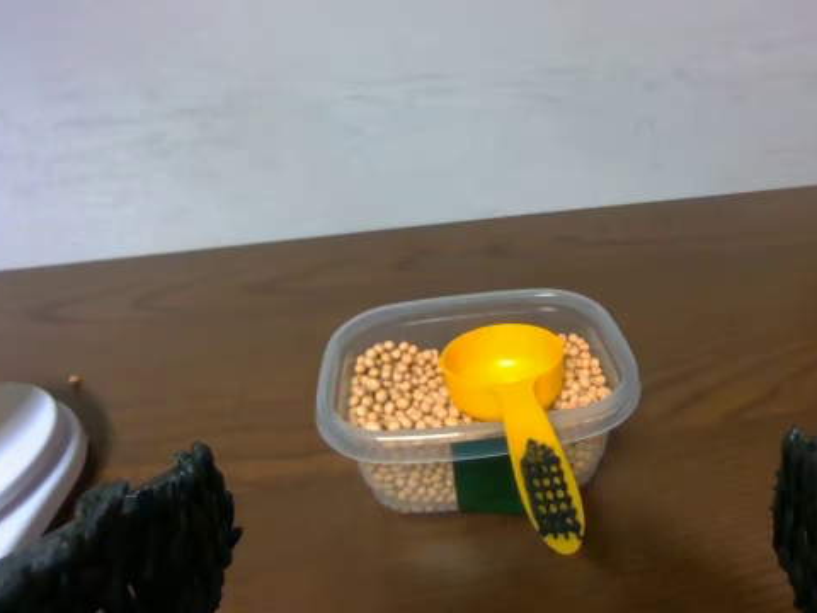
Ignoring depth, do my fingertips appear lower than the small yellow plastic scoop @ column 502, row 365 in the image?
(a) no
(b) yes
(b) yes
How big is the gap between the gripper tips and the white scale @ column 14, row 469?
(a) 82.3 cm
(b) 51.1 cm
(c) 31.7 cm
(c) 31.7 cm
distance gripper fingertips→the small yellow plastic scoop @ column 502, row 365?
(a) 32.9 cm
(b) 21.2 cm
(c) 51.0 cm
(b) 21.2 cm
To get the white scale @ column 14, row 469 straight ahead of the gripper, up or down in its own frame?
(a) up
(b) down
(b) down
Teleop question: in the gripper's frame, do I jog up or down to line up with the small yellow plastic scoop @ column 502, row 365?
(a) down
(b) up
(a) down
